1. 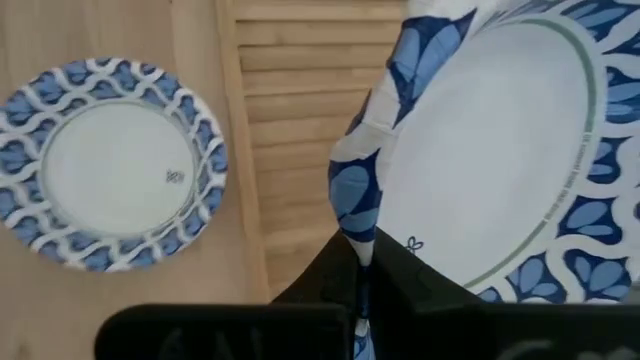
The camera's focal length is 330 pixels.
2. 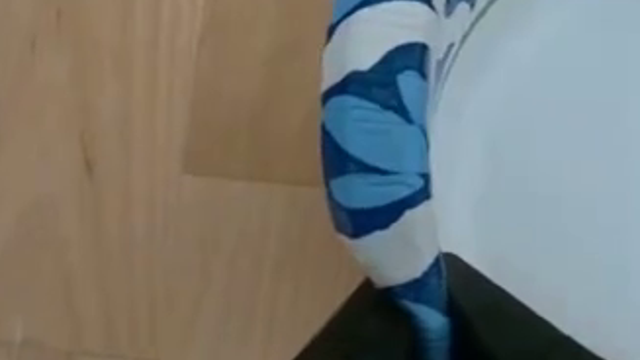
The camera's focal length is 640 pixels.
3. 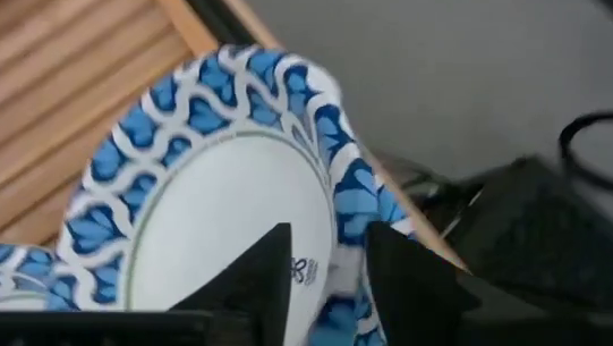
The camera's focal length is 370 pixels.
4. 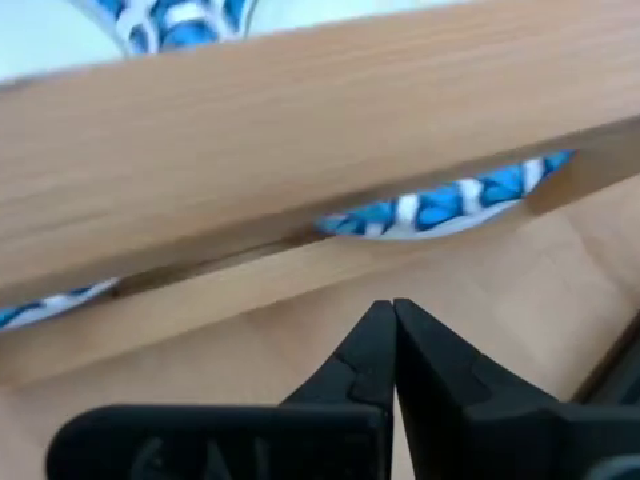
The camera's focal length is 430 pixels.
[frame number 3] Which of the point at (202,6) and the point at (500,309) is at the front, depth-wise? the point at (500,309)
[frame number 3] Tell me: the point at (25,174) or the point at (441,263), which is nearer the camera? the point at (441,263)
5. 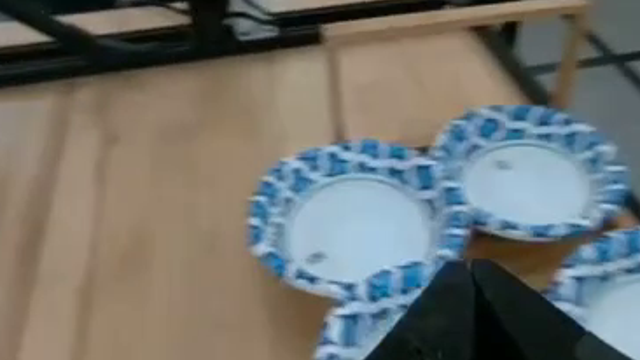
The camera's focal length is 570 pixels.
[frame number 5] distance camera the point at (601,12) 2528 mm
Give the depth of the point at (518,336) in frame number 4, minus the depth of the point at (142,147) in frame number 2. 60 mm
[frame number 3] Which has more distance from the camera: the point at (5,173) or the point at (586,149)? the point at (586,149)
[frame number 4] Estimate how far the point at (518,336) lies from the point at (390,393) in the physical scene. 184 mm
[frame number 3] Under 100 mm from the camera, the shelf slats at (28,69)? no
